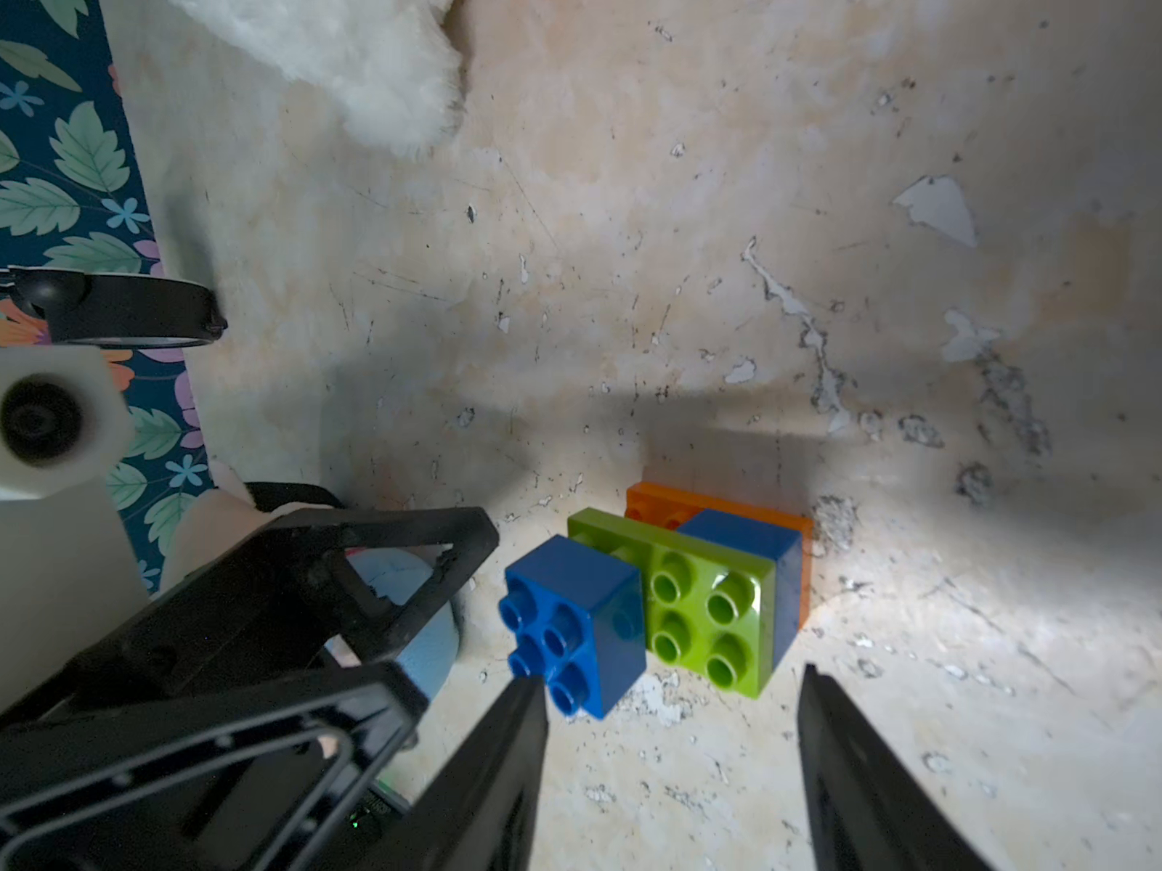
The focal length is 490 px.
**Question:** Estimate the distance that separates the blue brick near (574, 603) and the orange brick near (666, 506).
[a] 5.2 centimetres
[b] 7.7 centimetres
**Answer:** a

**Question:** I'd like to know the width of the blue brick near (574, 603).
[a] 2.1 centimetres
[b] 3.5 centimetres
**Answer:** b

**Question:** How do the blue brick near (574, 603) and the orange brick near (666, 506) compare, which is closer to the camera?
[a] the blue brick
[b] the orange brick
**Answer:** a

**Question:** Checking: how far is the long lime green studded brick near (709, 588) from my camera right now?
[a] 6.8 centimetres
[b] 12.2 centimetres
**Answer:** b

